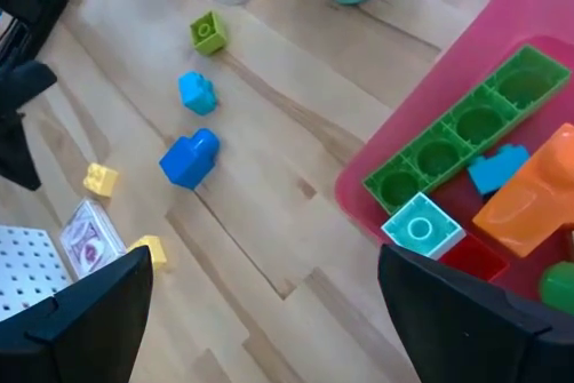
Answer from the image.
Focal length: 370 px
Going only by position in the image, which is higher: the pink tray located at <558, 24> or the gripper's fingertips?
the pink tray located at <558, 24>
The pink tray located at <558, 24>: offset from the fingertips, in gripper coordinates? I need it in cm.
20.3 centimetres to the right; 8.1 centimetres up; 17.7 centimetres forward
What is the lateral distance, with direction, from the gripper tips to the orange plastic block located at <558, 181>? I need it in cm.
13.9 centimetres to the right
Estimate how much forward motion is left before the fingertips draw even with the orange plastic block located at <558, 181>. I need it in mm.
69 millimetres
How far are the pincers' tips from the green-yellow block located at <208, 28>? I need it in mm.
345 millimetres
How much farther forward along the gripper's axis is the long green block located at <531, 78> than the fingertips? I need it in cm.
14.1 centimetres
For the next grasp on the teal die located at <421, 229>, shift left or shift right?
right
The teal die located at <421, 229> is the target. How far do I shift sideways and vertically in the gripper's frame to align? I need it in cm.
9.7 centimetres to the right; 3.5 centimetres down
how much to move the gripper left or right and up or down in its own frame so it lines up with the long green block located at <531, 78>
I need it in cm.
16.7 centimetres to the right; 4.9 centimetres up
